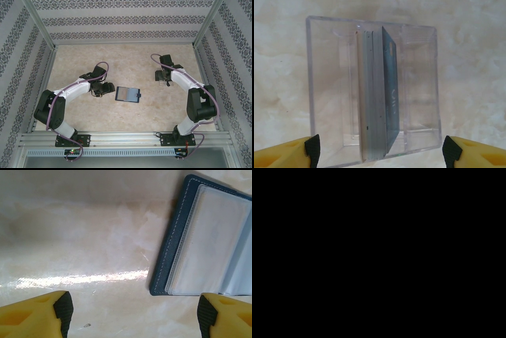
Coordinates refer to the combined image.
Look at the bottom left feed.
Input: Figure out whether the card holder at pixel (x=222, y=245) lies left or right of the hand.
Output: right
